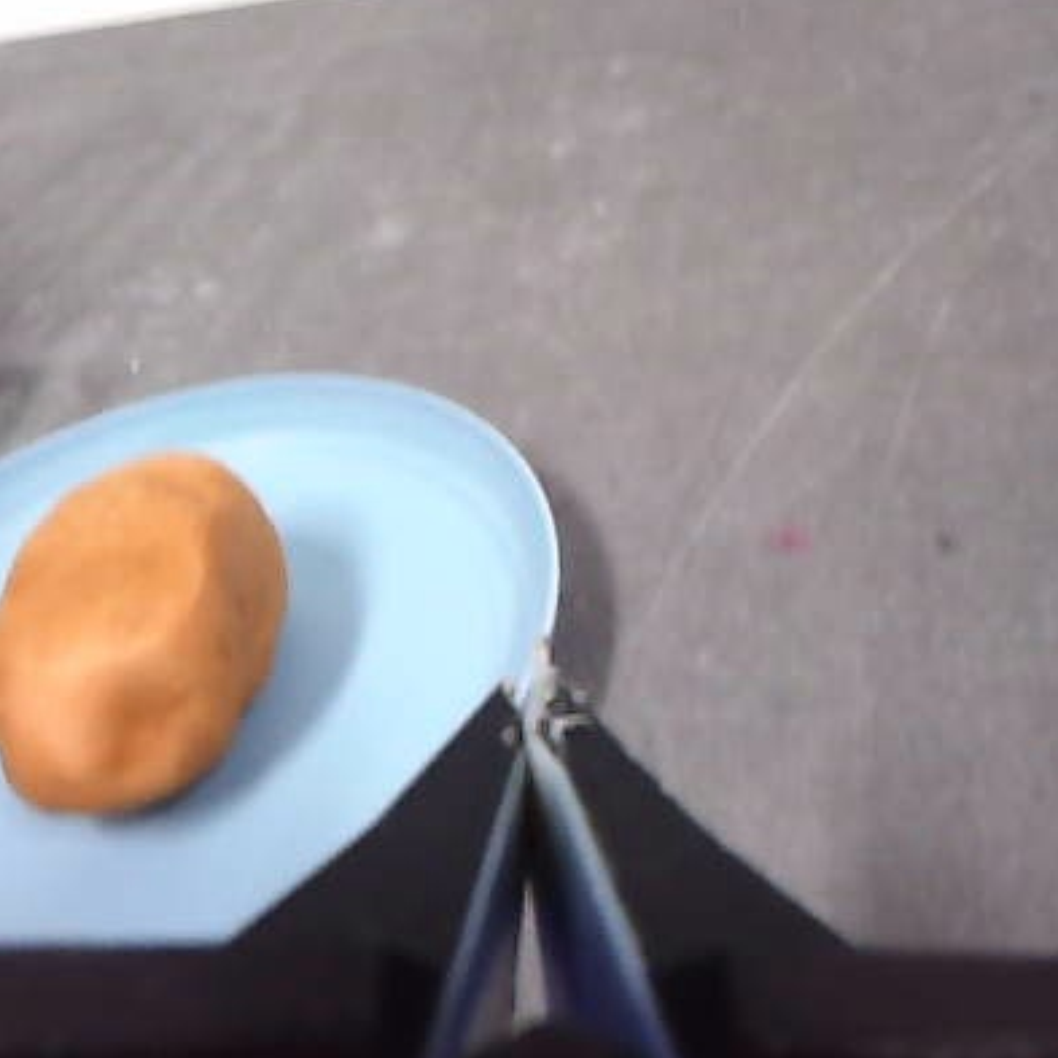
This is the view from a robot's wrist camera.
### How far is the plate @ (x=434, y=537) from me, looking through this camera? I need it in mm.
325

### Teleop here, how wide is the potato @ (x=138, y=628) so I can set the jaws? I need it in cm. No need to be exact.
6

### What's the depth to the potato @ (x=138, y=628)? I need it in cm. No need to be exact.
25

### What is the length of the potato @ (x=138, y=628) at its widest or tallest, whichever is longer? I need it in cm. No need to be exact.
9

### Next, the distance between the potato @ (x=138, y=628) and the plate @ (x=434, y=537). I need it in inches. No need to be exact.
4

